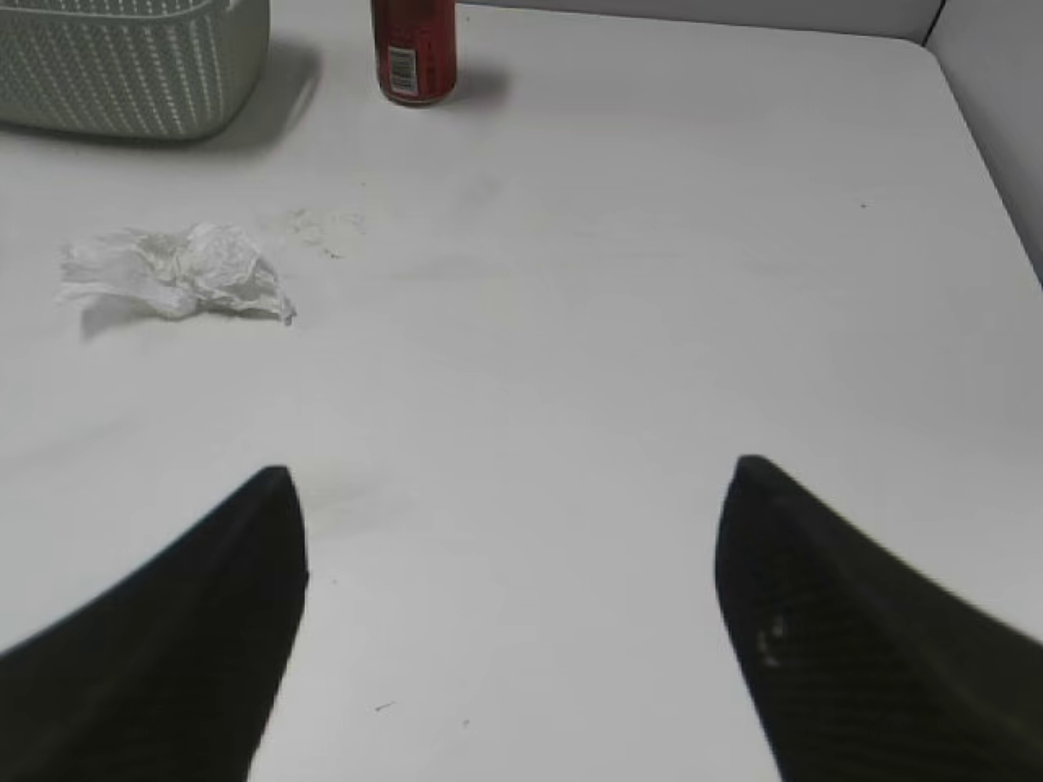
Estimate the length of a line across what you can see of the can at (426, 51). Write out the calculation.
Physical span ≈ 5.0 cm
Edges: (377, 53), (455, 50)
Apparent span = √((455 − 377)² + (53 − 50)²) = 78 px
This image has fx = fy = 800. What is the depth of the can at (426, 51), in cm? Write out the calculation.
Depth = focal length × physical span ÷ apparent span = 800 × 5.0 ÷ 78 = 51.3 cm
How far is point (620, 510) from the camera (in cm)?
34.8
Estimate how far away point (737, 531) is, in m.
0.11
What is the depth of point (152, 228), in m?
0.46
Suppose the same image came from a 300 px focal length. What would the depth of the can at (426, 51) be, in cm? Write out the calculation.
Depth = focal length × physical span ÷ apparent span = 300 × 5.0 ÷ 78 = 19.2 cm
